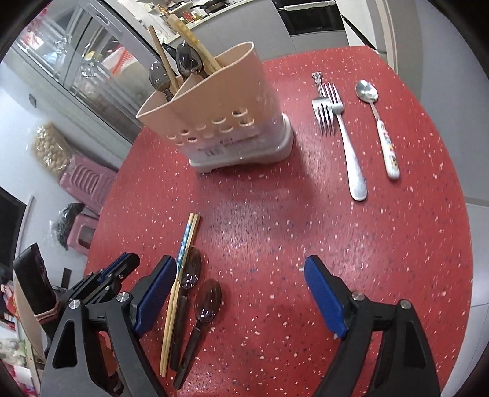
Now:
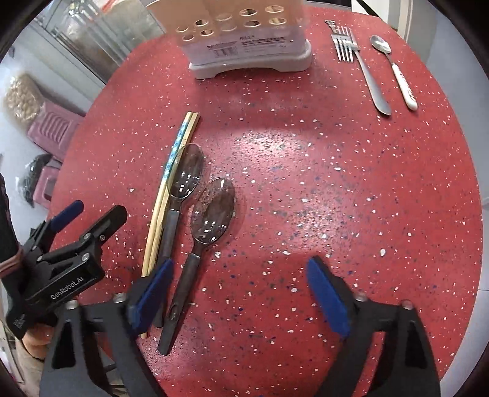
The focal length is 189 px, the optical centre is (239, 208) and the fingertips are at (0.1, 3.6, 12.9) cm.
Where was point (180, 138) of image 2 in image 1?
[186, 239]
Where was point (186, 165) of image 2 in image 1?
[190, 263]
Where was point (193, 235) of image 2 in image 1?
[195, 315]
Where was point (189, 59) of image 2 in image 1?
[187, 156]
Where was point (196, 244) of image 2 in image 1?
[198, 322]
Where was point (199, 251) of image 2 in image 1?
[200, 326]
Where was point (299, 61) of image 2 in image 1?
[278, 153]
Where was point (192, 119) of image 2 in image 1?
[194, 221]
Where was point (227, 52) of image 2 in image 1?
[215, 152]
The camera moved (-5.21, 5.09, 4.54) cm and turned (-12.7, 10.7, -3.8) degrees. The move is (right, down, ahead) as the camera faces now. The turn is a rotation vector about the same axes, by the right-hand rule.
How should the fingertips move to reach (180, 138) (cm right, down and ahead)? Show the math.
Match in image 1: (186, 239)
Lens distortion: too large to triangulate
Depth ~ 16.9 cm
Right of the camera ~ -5.7 cm
Down from the camera ~ -6.8 cm
Offset = (right, down, depth) - fingertips = (-5.7, -6.8, 16.9) - (0.1, 3.6, 12.9) = (-5.8, -10.4, 4.0) cm
Between the fingers? no
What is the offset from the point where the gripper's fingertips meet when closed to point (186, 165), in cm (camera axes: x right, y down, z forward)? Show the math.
Match in image 1: (190, 263)
Lens distortion: too large to triangulate
Depth ~ 15.3 cm
Right of the camera ~ -4.5 cm
Down from the camera ~ -3.6 cm
Offset = (right, down, depth) - fingertips = (-4.5, -3.6, 15.3) - (0.1, 3.6, 12.9) = (-4.6, -7.2, 2.4) cm
Between the fingers? no
